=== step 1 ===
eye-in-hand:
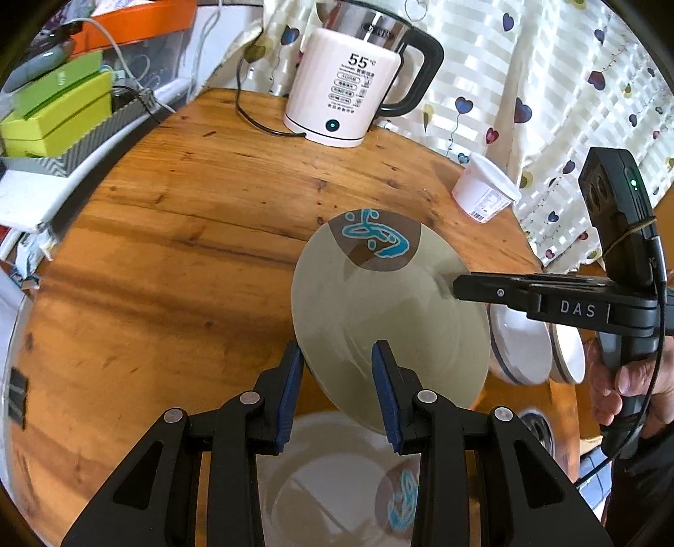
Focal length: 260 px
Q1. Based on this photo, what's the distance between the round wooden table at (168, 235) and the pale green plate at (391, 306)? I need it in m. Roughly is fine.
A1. 0.20 m

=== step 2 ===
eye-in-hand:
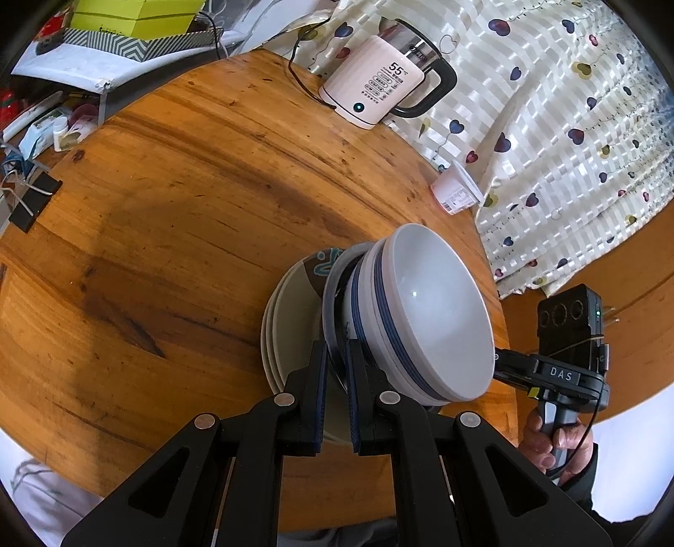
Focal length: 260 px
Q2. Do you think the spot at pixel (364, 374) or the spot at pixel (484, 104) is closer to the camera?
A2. The spot at pixel (364, 374)

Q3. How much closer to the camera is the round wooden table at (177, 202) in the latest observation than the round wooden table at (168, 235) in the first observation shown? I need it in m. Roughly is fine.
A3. 0.03 m

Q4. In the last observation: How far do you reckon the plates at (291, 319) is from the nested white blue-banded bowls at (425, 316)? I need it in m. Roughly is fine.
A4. 0.09 m

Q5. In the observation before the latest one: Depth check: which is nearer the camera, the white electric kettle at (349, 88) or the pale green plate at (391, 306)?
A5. The pale green plate

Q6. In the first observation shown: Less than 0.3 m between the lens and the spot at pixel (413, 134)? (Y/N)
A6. N

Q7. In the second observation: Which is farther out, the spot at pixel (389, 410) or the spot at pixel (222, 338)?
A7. The spot at pixel (222, 338)

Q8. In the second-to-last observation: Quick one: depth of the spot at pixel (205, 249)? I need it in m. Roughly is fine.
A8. 0.21 m

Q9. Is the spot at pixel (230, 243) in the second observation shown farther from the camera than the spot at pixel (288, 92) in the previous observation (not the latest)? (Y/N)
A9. N

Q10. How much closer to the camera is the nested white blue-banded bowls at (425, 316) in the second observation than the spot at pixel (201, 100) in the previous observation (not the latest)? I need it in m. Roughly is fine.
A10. 0.18 m

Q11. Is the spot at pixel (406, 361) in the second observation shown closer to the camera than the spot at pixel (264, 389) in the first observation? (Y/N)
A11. N

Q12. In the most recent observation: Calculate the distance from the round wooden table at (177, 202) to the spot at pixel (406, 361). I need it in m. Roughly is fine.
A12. 0.19 m

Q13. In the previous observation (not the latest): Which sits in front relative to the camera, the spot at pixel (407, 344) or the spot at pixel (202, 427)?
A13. The spot at pixel (202, 427)

